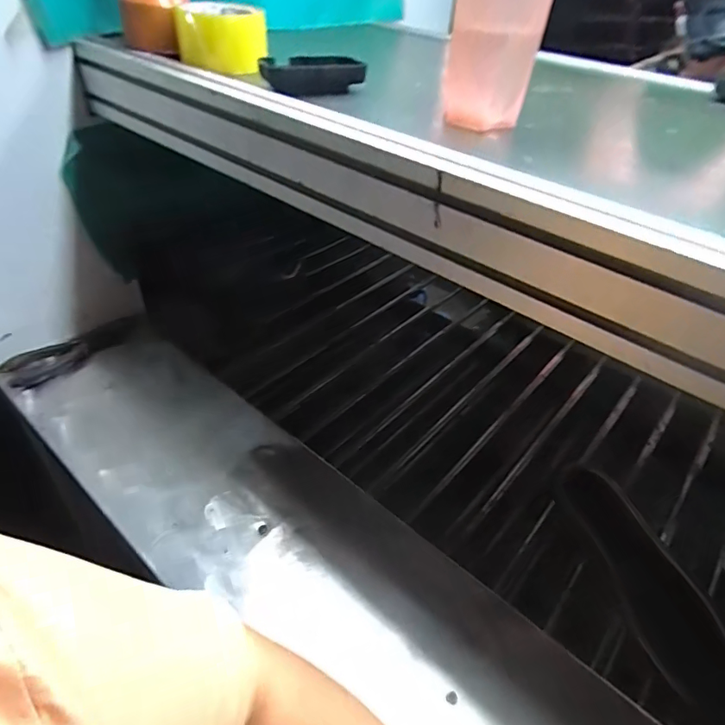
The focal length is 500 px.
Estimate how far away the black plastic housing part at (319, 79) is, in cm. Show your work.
Opposite edges: (260, 75), (366, 75)
Real size ≈ 10.6 cm
Size in the image = 366 - 260 = 106 px
Depth = focal length · real size / size in the image = 500 · 10.6 / 106 = 50.0 cm
